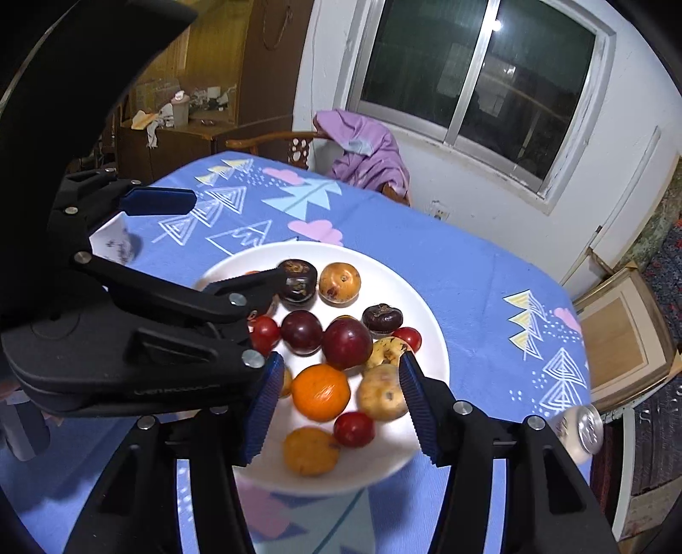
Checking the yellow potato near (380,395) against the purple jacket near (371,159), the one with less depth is the yellow potato.
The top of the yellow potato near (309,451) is 42 millimeters above the table.
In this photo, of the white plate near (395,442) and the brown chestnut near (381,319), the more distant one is the brown chestnut.
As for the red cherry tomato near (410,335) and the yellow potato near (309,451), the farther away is the red cherry tomato.
